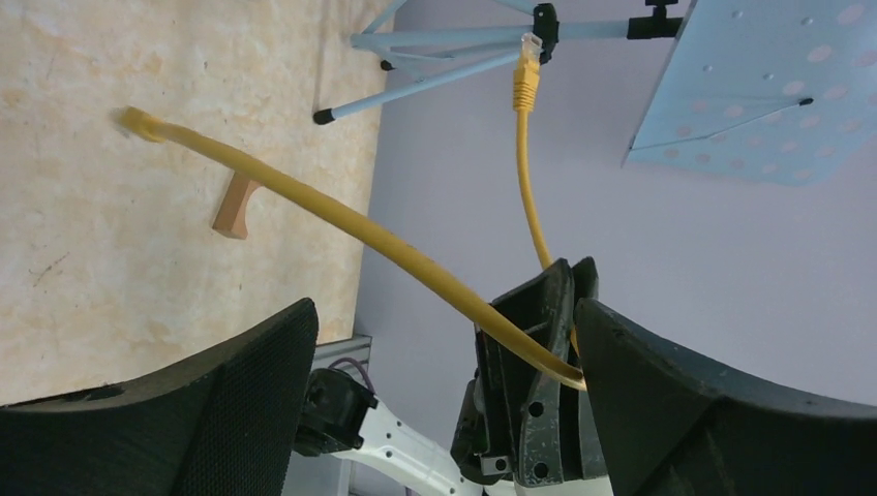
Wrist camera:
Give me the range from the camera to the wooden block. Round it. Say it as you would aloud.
Forty-six centimetres

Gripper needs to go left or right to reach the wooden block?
Left

